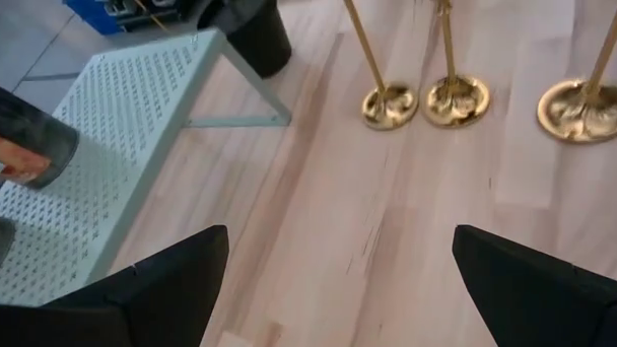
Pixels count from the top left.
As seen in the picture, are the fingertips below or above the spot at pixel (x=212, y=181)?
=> Below
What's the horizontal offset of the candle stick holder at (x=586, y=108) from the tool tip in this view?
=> Right 0.220 m
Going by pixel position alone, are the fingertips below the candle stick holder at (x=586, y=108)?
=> Yes
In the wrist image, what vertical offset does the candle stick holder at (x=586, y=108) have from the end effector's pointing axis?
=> Up 0.023 m
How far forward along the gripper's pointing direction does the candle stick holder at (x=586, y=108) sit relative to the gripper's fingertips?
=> 0.186 m
